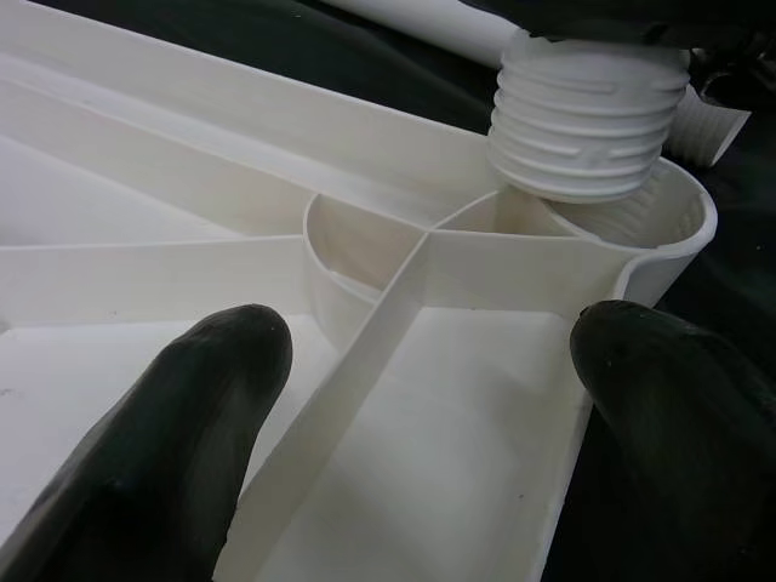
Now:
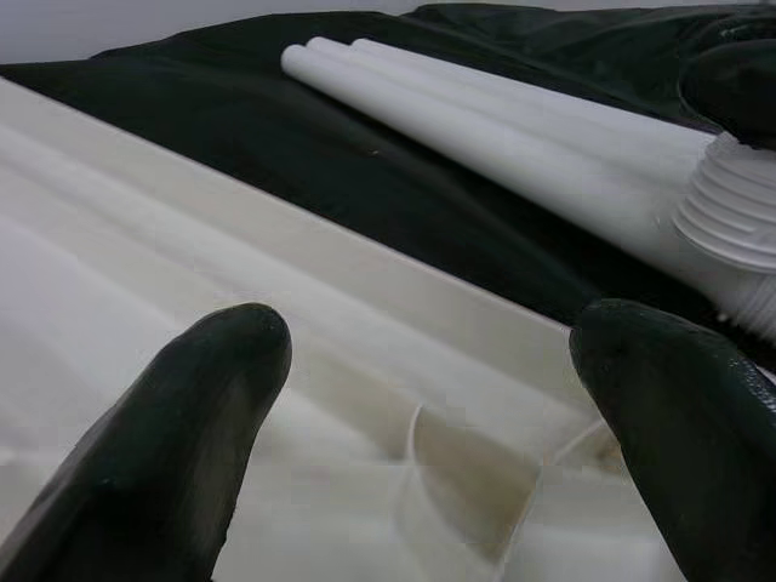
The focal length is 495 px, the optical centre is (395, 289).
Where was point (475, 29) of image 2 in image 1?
out of view
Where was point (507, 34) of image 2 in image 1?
out of view
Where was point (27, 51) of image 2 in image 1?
out of view
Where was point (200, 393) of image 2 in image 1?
on the gripper
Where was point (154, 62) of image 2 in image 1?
out of view
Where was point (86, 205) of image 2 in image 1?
out of view
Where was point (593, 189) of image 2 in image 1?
[489, 38]
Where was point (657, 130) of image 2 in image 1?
out of view
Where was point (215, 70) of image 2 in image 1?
out of view
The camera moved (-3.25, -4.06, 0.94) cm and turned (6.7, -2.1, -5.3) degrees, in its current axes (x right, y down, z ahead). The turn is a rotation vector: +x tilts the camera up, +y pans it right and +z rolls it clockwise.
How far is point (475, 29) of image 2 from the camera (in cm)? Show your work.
In image 1: out of view, so can't triangulate
Depth ≈ 54.9 cm
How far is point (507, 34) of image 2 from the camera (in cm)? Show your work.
In image 1: out of view, so can't triangulate
Depth ≈ 54.3 cm
